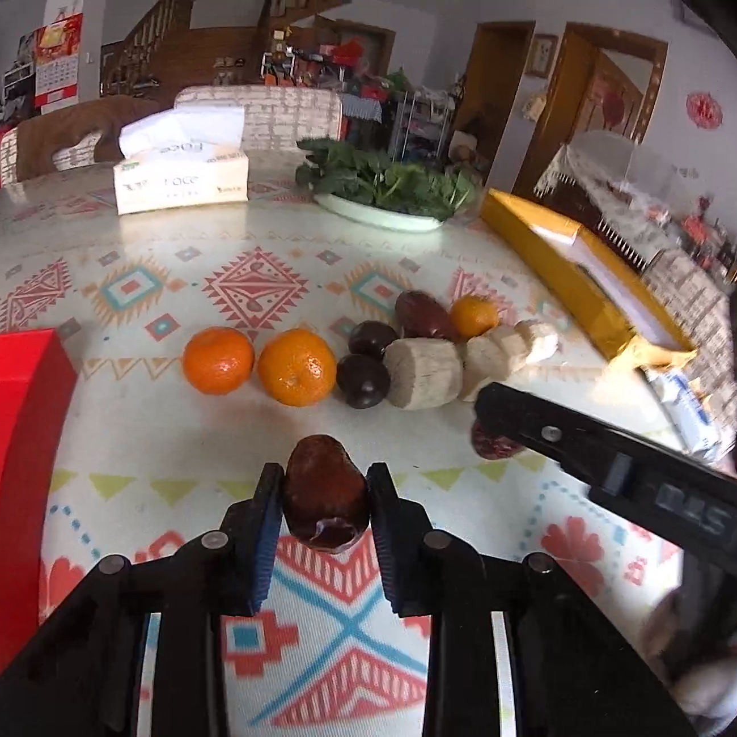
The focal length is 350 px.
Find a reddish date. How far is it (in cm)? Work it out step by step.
Location: (324, 493)
Endpoints: (283, 497), (366, 489)
Span in the image = √((366 - 283)² + (497 - 489)²) = 83 px
Real span ≈ 2.7 cm
Distance = focal length × real span / span in the image = 350 × 2.7 / 83 = 11.4 cm
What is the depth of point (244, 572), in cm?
7.1
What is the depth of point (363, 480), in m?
0.11
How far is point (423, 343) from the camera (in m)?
0.16
